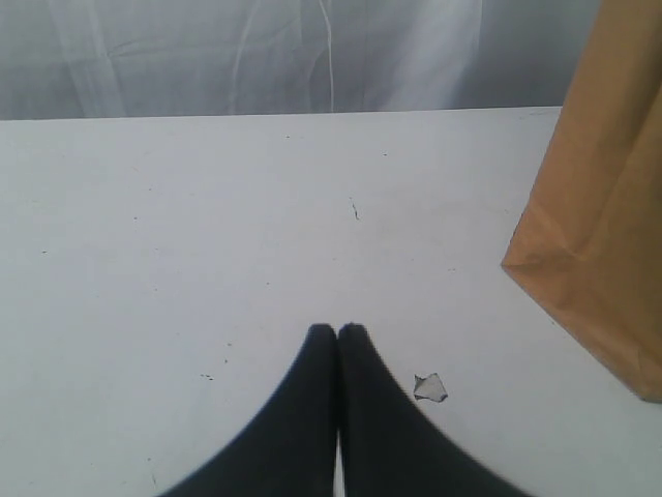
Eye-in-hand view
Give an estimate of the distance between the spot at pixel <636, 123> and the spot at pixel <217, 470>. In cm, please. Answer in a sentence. From the spot at pixel <636, 123> to the spot at pixel <217, 470> it is 28.6 cm.
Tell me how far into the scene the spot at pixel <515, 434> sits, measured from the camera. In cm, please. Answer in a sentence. The z-distance from the camera to the spot at pixel <515, 434> is 29.1 cm.
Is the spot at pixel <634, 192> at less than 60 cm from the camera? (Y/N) Y.
